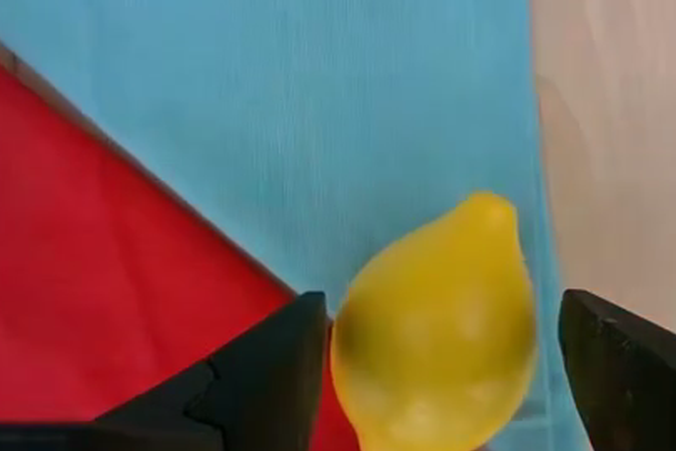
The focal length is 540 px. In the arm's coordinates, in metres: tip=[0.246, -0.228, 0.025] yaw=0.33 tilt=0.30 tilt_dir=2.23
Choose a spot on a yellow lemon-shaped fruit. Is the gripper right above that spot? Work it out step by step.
Yellow lemon-shaped fruit: at (433, 331)
Going straight down, the gripper lands at: (430, 314)
Offset right in the image ≈ 0.001 m
Offset up in the image ≈ -0.001 m
Image right, in the arm's axes = (cos(yaw), sin(yaw)) = (cos(0.33), sin(0.33)) = (0.946, 0.324)
Image up, in the arm's axes = (-sin(yaw), cos(yaw)) = (-0.324, 0.946)
Move = offset right × image right + offset up × image up = 0.001 × (0.946, 0.324) + (-0.001) × (-0.324, 0.946) = (0.001, -0.001) m
Goal = tip + move = (0.246, -0.228) + (0.001, -0.001) = (0.247, -0.229) m
Length of the move = √(0.001² + (-0.001)²) = 0.001 m
Lined up (within 0.02 m)? 0.001 < 0.02, so yes
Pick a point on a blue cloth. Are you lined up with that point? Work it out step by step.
Blue cloth: at (287, 49)
Going straight down, the gripper lands at: (430, 314)
Offset right in the image ≈ -0.036 m
Offset up in the image ≈ 0.060 m
Image right, in the arm's axes = (cos(yaw), sin(yaw)) = (cos(0.33), sin(0.33)) = (0.946, 0.324)
Image up, in the arm's axes = (-sin(yaw), cos(yaw)) = (-0.324, 0.946)
Move = offset right × image right + offset up × image up = -0.036 × (0.946, 0.324) + 0.060 × (-0.324, 0.946) = (-0.053, 0.045) m
Goal = tip + move = (0.246, -0.228) + (-0.053, 0.045) = (0.193, -0.183) m
Length of the move = √((-0.053)² + 0.045²) = 0.070 m
Lined up (within 0.02 m)? 0.070 ≥ 0.02, so no
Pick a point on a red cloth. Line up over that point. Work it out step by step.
Red cloth: at (44, 288)
Going straight down, the gripper lands at: (430, 314)
Offset right in the image ≈ -0.106 m
Offset up in the image ≈ -0.002 m
Image right, in the arm's axes = (cos(yaw), sin(yaw)) = (cos(0.33), sin(0.33)) = (0.946, 0.324)
Image up, in the arm's axes = (-sin(yaw), cos(yaw)) = (-0.324, 0.946)
Move = offset right × image right + offset up × image up = -0.106 × (0.946, 0.324) + (-0.002) × (-0.324, 0.946) = (-0.100, -0.036) m
Goal = tip + move = (0.246, -0.228) + (-0.100, -0.036) = (0.146, -0.264) m
Length of the move = √((-0.100)² + (-0.036)²) = 0.106 m
Lined up before the move (within 0.02 m)? 0.106 ≥ 0.02, so no
